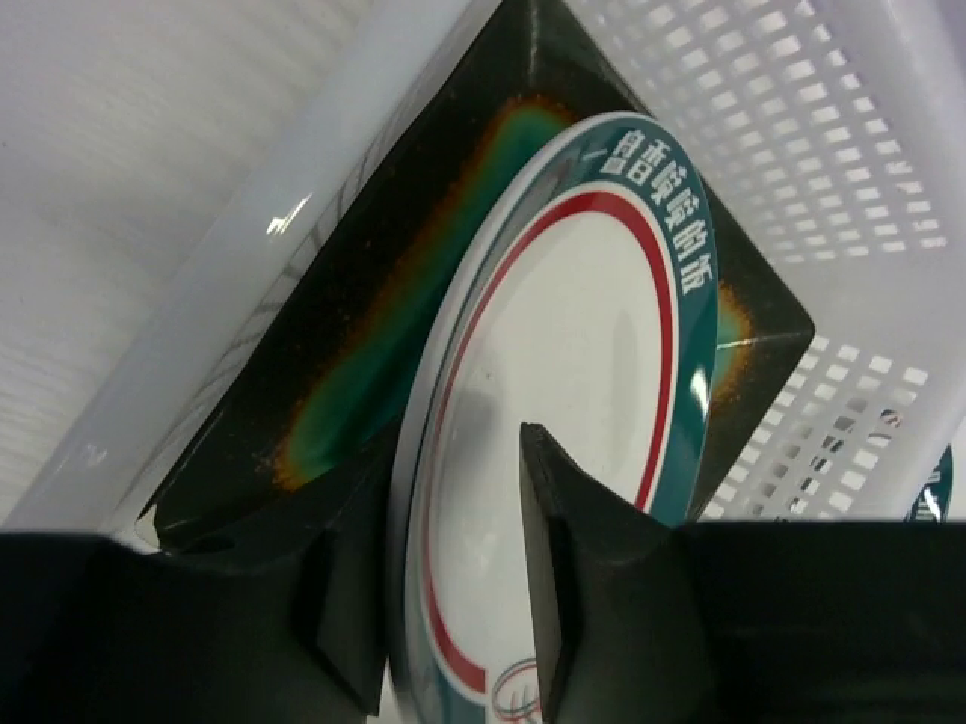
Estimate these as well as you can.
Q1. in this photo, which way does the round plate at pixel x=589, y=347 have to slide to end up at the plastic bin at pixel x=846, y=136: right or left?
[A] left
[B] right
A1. B

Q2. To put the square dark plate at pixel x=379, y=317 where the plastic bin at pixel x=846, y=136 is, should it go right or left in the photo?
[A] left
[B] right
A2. B

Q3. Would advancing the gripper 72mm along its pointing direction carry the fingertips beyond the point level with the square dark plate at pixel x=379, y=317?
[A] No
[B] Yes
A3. B

